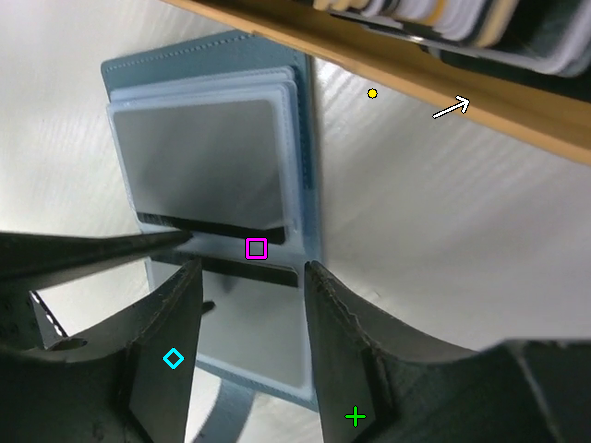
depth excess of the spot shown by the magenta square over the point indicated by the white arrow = 7.7 cm.
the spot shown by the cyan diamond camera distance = 8.9 cm.
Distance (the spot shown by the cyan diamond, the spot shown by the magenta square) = 7.5 cm.
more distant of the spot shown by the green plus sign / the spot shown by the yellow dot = The spot shown by the yellow dot.
